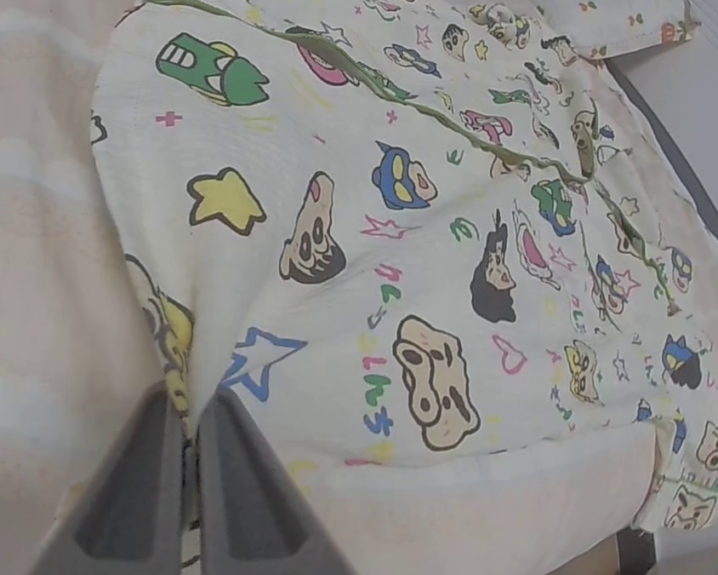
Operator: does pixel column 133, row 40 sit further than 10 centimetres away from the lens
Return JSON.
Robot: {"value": true}
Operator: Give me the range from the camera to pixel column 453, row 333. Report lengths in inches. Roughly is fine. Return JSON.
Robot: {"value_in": 7}
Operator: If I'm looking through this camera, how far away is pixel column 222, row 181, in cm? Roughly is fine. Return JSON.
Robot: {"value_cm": 12}
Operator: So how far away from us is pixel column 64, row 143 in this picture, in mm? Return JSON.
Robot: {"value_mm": 126}
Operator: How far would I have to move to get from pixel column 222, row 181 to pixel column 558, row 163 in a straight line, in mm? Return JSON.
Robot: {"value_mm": 332}
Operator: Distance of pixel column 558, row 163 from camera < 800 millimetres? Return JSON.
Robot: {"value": true}
